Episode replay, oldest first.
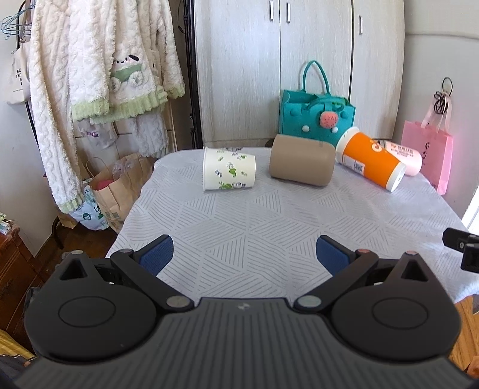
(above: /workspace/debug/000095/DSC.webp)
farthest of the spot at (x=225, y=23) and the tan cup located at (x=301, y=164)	the spot at (x=225, y=23)
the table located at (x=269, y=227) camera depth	30 cm
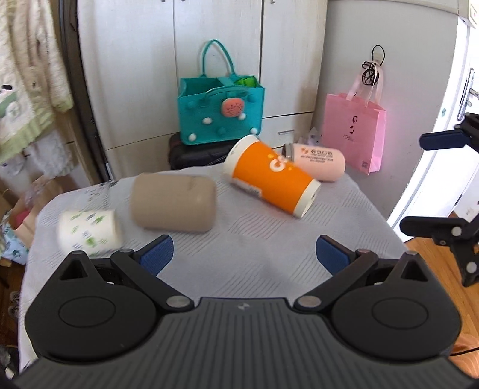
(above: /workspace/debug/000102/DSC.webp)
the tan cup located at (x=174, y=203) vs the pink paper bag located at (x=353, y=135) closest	the tan cup
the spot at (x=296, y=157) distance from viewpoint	37 cm
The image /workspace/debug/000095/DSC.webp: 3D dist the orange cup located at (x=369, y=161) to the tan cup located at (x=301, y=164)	14 cm
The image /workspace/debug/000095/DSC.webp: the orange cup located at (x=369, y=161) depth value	37 cm
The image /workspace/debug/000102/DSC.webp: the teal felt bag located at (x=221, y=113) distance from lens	72 cm
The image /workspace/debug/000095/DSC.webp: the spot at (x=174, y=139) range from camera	114 cm
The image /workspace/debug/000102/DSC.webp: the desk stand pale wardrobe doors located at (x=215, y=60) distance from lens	77 cm
